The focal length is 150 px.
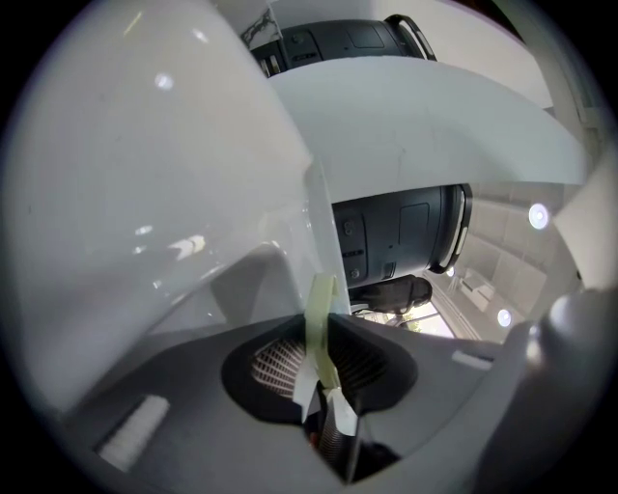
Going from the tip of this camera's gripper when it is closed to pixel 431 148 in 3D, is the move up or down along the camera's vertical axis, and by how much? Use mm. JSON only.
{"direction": "up", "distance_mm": 186}

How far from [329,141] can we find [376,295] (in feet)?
3.642

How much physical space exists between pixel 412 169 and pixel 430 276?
7.193 m

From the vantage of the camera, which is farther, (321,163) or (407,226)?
(407,226)

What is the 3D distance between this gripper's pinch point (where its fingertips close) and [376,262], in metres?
0.539

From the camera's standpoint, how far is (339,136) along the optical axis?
15.5cm

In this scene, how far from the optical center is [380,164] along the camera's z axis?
0.162 meters

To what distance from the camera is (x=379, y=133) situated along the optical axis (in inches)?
5.80

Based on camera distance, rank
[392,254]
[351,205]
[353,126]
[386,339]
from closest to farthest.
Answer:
[386,339] → [353,126] → [351,205] → [392,254]

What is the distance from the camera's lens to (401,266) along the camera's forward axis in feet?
1.960

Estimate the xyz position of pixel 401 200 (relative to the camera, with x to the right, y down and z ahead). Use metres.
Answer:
(0.303, -0.156, 0.438)

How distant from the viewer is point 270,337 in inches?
2.69

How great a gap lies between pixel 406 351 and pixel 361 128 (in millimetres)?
218

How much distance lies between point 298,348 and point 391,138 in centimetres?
24.3

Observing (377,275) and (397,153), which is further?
(377,275)

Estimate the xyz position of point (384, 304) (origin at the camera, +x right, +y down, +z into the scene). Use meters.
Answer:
(0.570, 0.457, 1.026)

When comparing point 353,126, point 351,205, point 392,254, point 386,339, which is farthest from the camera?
point 392,254

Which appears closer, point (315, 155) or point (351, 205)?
point (315, 155)

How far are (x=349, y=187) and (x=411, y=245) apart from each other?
50.6 centimetres

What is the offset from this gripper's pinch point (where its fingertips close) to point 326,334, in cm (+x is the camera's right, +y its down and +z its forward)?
(0.3, 1.0, -1.5)

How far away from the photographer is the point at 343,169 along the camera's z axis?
17.0cm

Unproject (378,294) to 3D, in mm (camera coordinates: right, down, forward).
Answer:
(502, 371, 1021)

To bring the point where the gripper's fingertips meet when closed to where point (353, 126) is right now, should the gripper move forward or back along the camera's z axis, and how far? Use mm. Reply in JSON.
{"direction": "forward", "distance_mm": 38}

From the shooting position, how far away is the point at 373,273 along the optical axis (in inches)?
24.37

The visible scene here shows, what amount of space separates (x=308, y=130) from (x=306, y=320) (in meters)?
0.208

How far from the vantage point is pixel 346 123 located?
14.8cm

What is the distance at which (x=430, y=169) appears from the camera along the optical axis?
15.3cm
